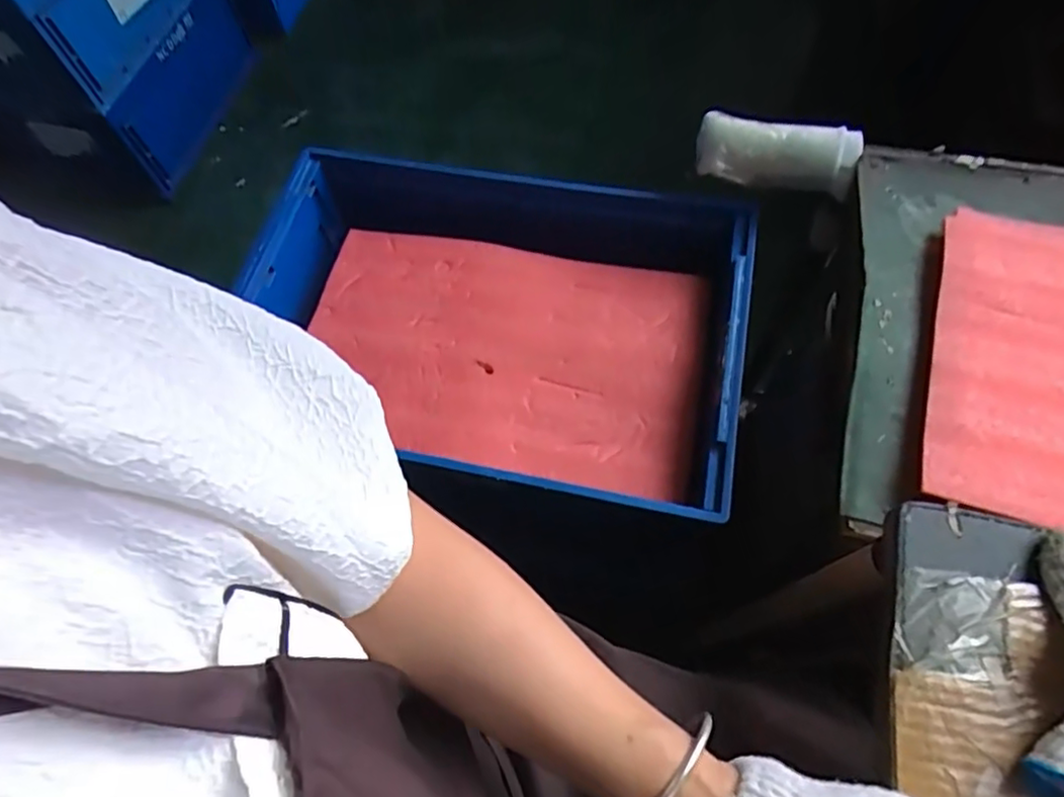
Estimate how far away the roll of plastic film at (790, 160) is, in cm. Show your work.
Edges: (696, 141), (856, 165)
True size ≈ 16.3 cm
Apparent size = √((856 − 696)² + (165 − 141)²) = 162 px
Focal length ≈ 630 px
Distance from the camera = focal length × true size ÷ apparent size = 630 × 16.3 ÷ 162 = 63.4 cm
